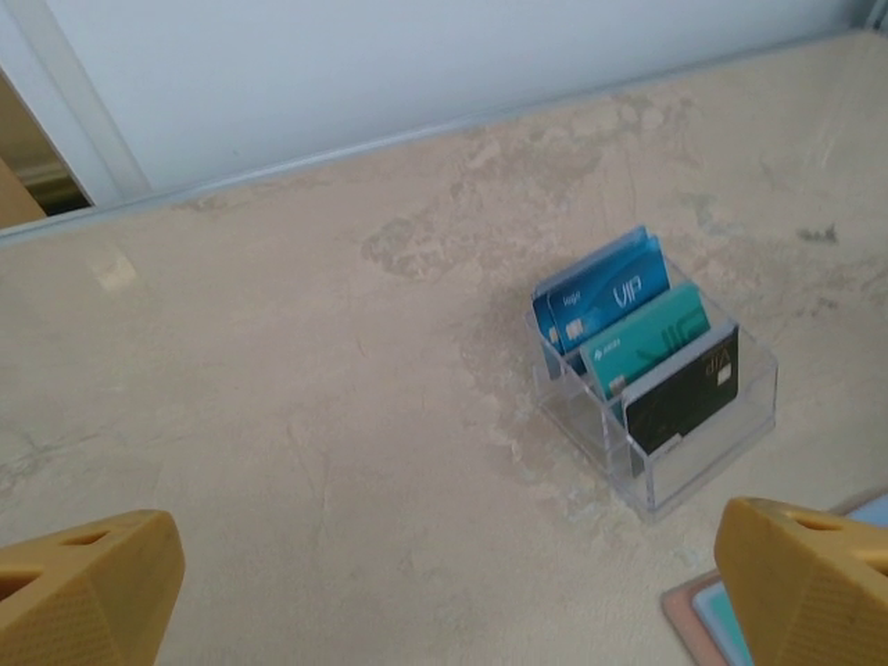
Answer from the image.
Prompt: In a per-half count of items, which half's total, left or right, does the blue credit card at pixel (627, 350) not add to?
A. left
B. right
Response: A

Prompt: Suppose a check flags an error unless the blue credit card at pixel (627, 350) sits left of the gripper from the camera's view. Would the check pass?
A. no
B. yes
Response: A

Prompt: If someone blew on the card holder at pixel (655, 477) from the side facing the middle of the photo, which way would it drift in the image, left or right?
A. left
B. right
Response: B

